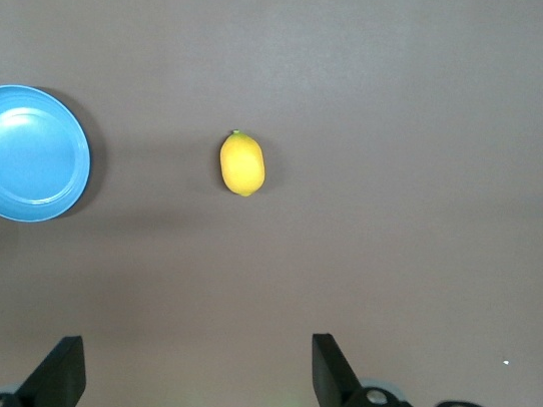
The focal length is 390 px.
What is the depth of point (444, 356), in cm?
66.9
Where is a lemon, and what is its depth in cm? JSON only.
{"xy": [240, 152], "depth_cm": 52.6}
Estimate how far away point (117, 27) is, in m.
0.544
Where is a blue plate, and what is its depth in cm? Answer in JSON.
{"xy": [18, 142], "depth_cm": 58.1}
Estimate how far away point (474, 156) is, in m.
0.582
